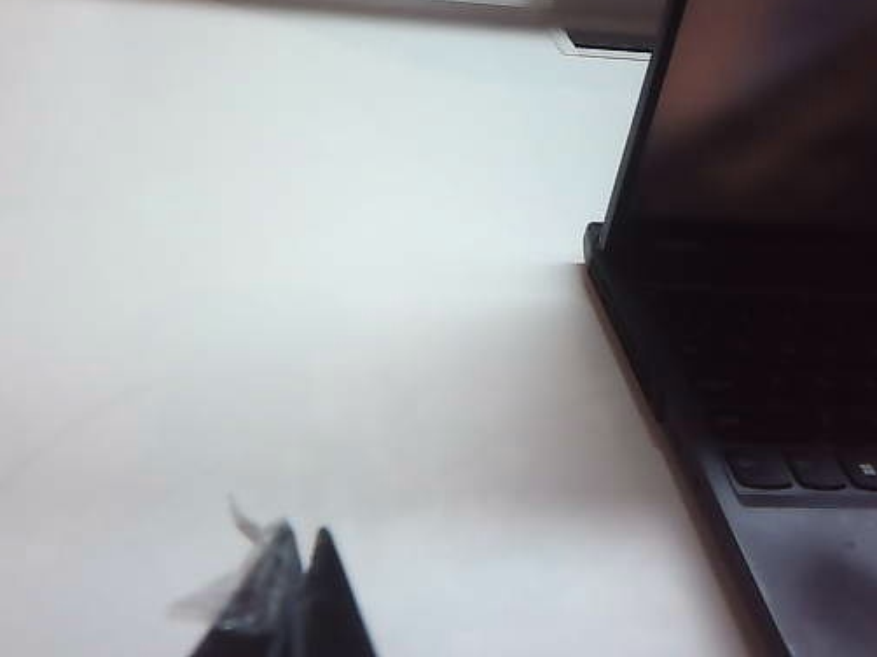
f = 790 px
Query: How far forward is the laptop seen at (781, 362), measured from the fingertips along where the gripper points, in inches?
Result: About 7.5 in.
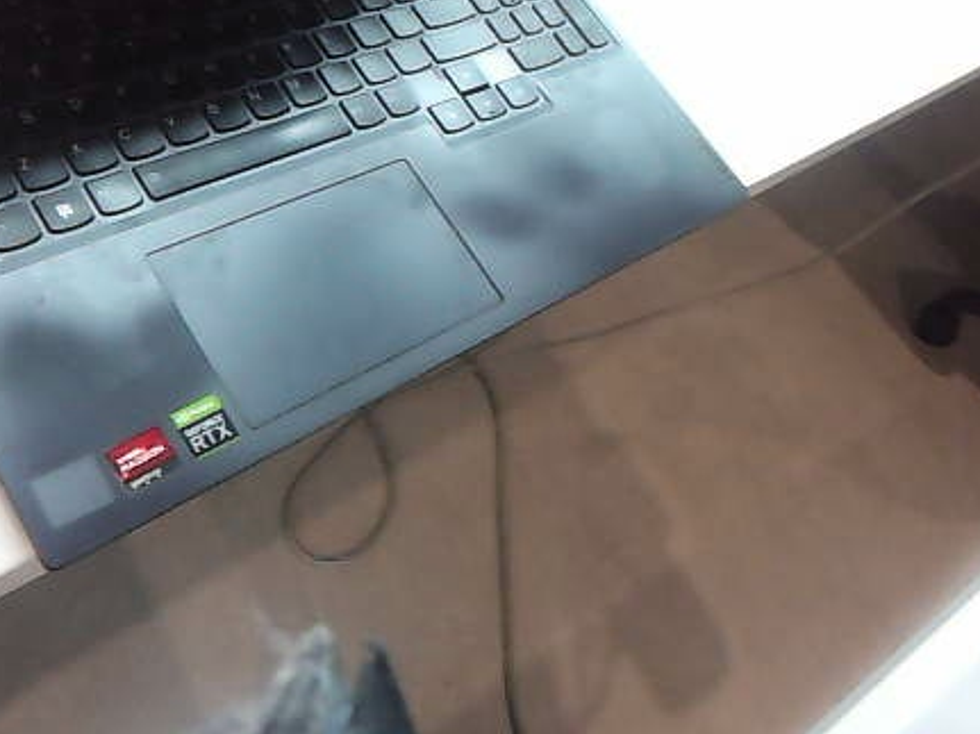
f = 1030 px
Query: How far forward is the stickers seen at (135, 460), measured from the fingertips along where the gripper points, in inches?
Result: About 7.8 in.
